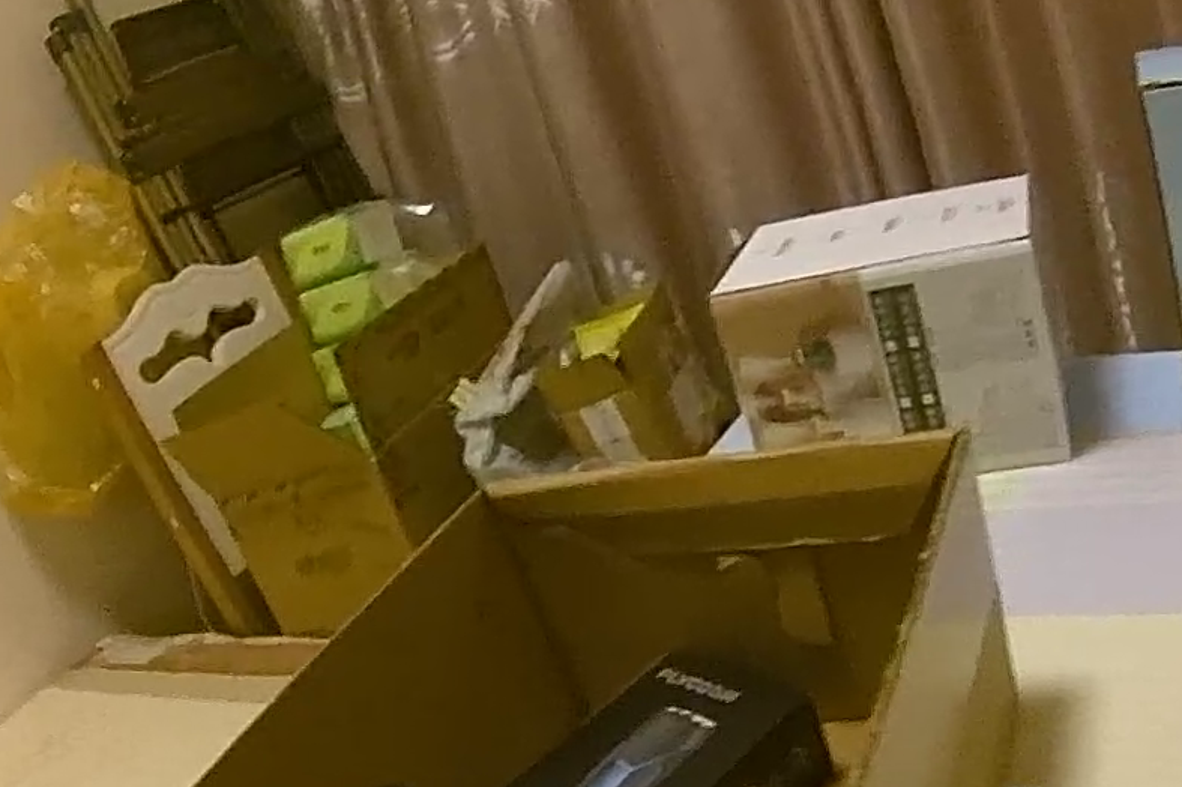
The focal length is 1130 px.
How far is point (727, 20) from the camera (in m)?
1.497
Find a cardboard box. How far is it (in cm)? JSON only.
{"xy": [898, 314], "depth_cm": 58.5}
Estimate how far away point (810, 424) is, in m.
0.634
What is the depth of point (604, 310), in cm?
128.0
